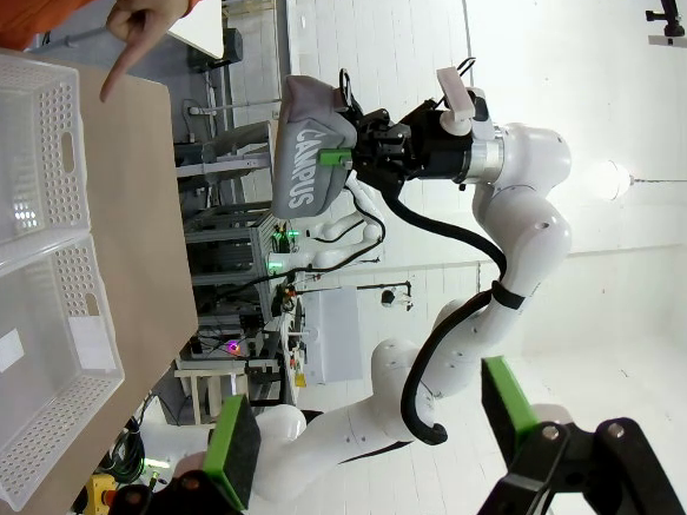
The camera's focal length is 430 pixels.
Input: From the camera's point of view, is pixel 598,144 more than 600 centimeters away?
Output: No.
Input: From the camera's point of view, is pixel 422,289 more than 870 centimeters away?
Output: No.
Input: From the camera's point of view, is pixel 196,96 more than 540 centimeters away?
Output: No.
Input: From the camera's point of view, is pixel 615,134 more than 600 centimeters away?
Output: No.
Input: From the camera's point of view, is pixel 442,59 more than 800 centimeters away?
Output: No.
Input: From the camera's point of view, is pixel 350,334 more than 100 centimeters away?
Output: Yes.
